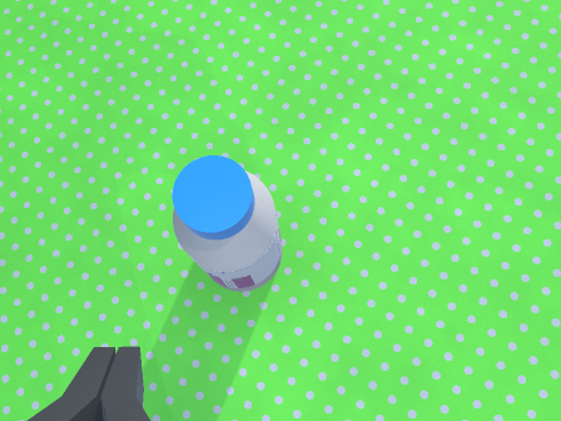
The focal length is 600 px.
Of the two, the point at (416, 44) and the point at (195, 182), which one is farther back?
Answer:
The point at (416, 44)
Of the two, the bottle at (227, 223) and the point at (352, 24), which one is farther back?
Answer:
The point at (352, 24)
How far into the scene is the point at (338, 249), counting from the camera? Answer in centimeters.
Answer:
32.9 centimetres
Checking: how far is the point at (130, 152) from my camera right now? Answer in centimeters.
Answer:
34.8 centimetres
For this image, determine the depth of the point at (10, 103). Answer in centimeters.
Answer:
36.0 centimetres
